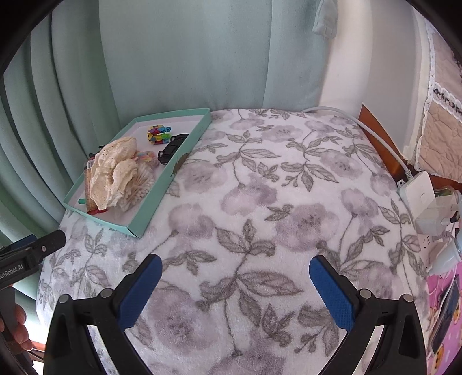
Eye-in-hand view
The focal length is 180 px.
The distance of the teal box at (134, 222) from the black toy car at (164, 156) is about 118 mm.
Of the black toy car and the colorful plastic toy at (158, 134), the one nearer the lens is the black toy car.
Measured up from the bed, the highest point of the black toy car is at 28 mm.
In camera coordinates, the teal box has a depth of 184 mm.
